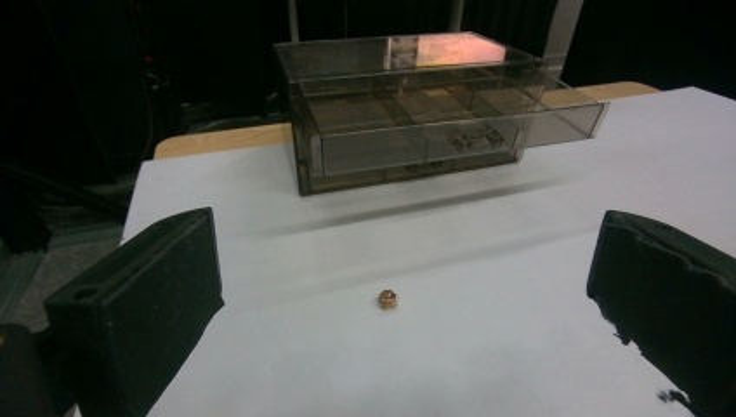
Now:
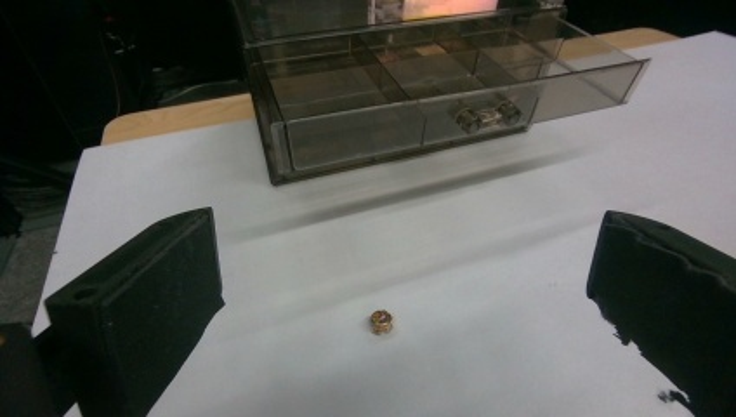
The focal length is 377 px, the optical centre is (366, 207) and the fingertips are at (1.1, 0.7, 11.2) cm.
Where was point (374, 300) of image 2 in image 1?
[382, 285]
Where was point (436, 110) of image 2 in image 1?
[438, 138]
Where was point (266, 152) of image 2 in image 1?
[298, 168]
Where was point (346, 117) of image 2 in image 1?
[367, 136]
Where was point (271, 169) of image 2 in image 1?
[301, 182]
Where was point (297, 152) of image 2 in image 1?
[328, 163]
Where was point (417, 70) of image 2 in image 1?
[424, 106]
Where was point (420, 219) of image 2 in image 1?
[423, 227]
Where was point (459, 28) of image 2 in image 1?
[461, 75]
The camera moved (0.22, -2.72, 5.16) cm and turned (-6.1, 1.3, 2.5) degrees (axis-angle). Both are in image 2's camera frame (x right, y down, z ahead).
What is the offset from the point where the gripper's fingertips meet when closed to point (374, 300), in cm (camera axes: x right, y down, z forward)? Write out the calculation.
Same point in image 1: (382, 285)
Lens distortion: small
Without the rotation = (382, 285) rotated by (6.1, -1.3, -2.5) degrees = (376, 243)
Parallax in y = 243 - 300 = -57 px
Pixels from centre = 243 - 207 = 36 px
Depth = (focal length * move down - pixels from centre * move ahead) / parallax = (377 * (-2.72) - 36 * 5.16) / (-57) = (-1025.44 - 185.76) / (-57) = -1211.2 / (-57) = 21.2 cm
Right of the camera = (x - centre x) * depth / focal length = (374 - 366) * 21.2 / 377 = 0.4 cm
Down from the camera = (y - centre y) * depth / focal length = (300 - 207) * 21.2 / 377 = 5.2 cm
From the fingertips = (right, down, depth) - fingertips = (0.4, 5.2, 21.2) - (1.1, 0.7, 11.2) = (-0.7, 4.5, 10.0) cm
Between the fingers? no
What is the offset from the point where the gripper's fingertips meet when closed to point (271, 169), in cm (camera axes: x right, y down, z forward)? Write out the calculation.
Same point in image 1: (301, 182)
Lens distortion: small
Without the rotation = (301, 182) rotated by (6.1, -1.3, -2.5) degrees = (289, 144)
Parallax in y = 144 - 169 = -25 px
Pixels from centre = 144 - 207 = -63 px
Depth = (focal length * move down - pixels from centre * move ahead) / parallax = (377 * (-2.72) - (-63) * 5.16) / (-25) = (-1025.44 - (-325.08)) / (-25) = -700.36 / (-25) = 28.0 cm
Right of the camera = (x - centre x) * depth / focal length = (271 - 366) * 28.0 / 377 = -7.1 cm
Down from the camera = (y - centre y) * depth / focal length = (169 - 207) * 28.0 / 377 = -2.8 cm
From the fingertips = (right, down, depth) - fingertips = (-7.1, -2.8, 28.0) - (1.1, 0.7, 11.2) = (-8.2, -3.5, 16.8) cm
Between the fingers? no
